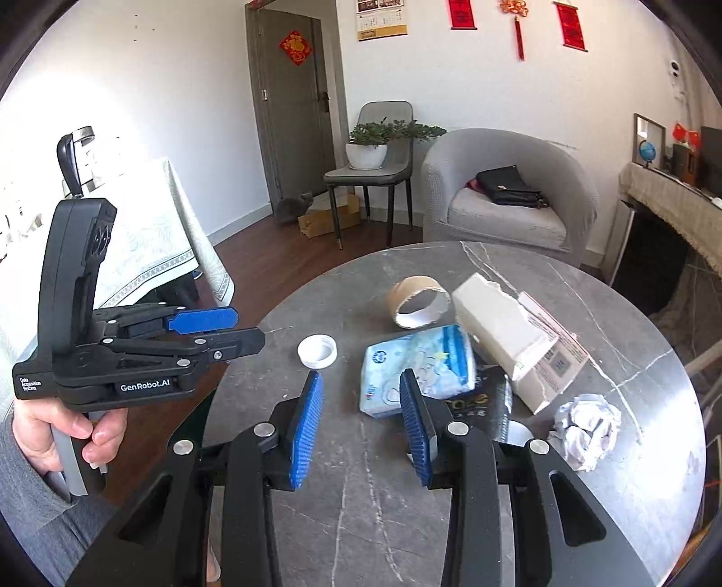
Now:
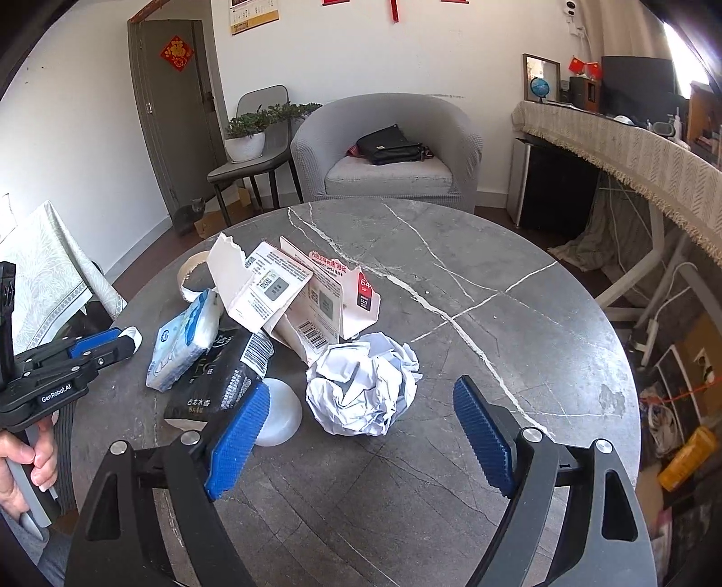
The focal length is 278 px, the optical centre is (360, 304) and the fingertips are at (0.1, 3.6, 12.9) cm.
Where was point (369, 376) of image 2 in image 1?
[605, 429]
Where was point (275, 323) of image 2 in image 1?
[525, 374]
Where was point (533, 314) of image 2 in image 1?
[660, 391]
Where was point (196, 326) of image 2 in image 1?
[467, 366]
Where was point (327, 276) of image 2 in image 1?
[573, 342]
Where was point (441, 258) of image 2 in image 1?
[604, 331]
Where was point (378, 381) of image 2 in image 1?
[612, 431]
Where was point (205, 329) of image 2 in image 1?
[472, 371]
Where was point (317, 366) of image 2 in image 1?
[571, 417]
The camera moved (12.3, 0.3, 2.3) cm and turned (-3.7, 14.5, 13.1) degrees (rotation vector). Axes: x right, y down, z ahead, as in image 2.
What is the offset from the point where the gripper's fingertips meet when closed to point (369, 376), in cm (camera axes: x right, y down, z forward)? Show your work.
In image 1: (605, 429)
Lens distortion: too large to triangulate
Estimated depth ≈ 11.3 cm
Right of the camera = (x - centre x) * depth / focal length = (369 - 360) * 11.3 / 278 = 0.4 cm
Down from the camera = (y - centre y) * depth / focal length = (376 - 304) * 11.3 / 278 = 2.9 cm
From the fingertips = (right, down, depth) - fingertips = (0.4, 2.9, 11.3) - (0.1, 3.6, 12.9) = (0.3, -0.7, -1.6) cm
Is that point where the fingertips would close? maybe
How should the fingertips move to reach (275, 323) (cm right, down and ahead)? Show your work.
In image 1: (525, 374)
Lens distortion: too large to triangulate
Estimated depth ≈ 16.5 cm
Right of the camera ≈ -5.2 cm
Down from the camera ≈ 1.1 cm
From the fingertips = (right, down, depth) - fingertips = (-5.2, 1.1, 16.5) - (0.1, 3.6, 12.9) = (-5.3, -2.5, 3.6) cm
Is that point where the fingertips would close? no
